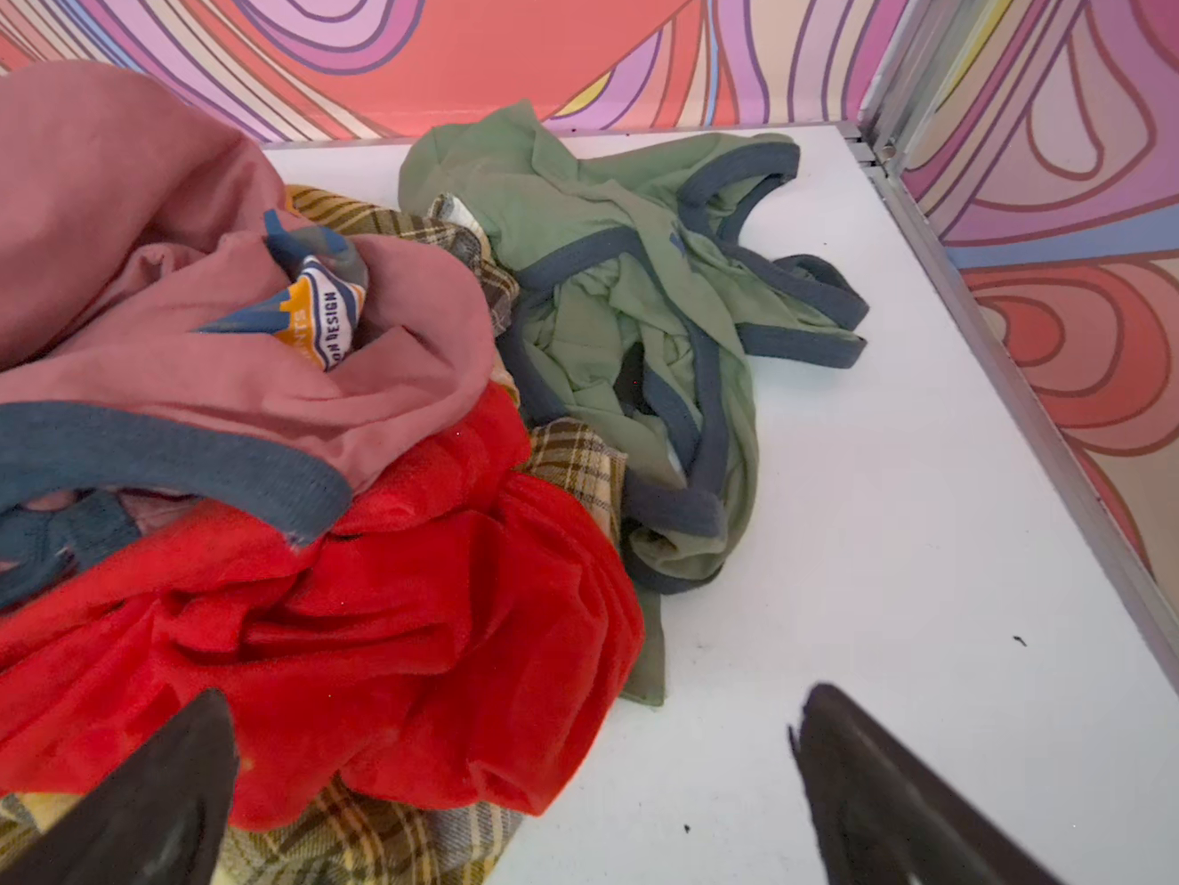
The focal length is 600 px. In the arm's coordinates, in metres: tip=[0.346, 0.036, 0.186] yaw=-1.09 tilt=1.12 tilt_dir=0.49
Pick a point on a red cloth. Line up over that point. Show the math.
Red cloth: at (419, 656)
Where the gripper would land: (509, 793)
Error right in the picture ≈ -0.027 m
Error up in the picture ≈ 0.031 m
Picture right, in the arm's axes = (cos(yaw), sin(yaw)) = (cos(-1.09), sin(-1.09)) = (0.462, -0.887)
Picture up, in the arm's axes = (-sin(yaw), cos(yaw)) = (0.887, 0.462)
Move = error right × picture right + error up × picture up = -0.027 × (0.462, -0.887) + 0.031 × (0.887, 0.462) = (0.015, 0.038) m
Target = tip + move = (0.346, 0.036) + (0.015, 0.038) = (0.361, 0.074) m
Distance to move = √(0.015² + 0.038²) = 0.041 m
Lined up already (within 0.02 m)? 0.041 ≥ 0.02, so no
